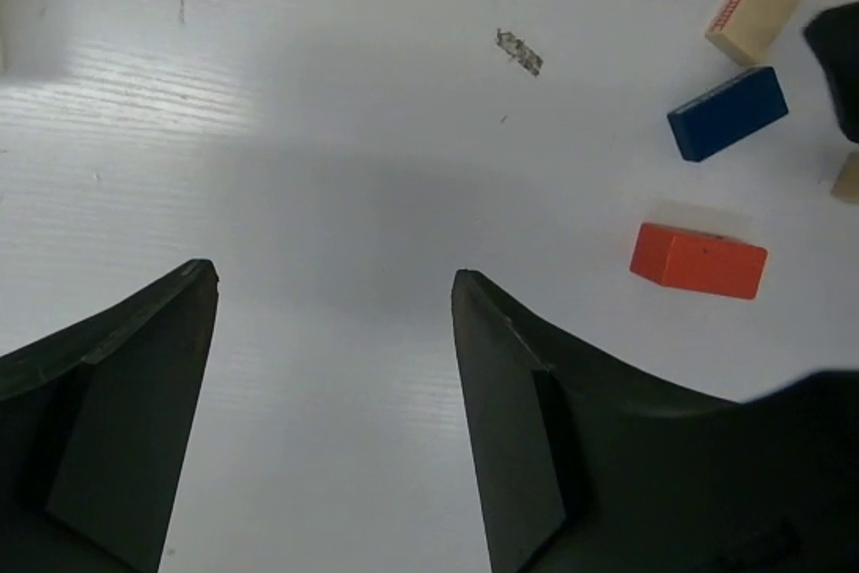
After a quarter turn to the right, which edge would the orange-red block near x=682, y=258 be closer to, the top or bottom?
bottom
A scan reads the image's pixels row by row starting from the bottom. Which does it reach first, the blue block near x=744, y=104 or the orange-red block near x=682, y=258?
the orange-red block
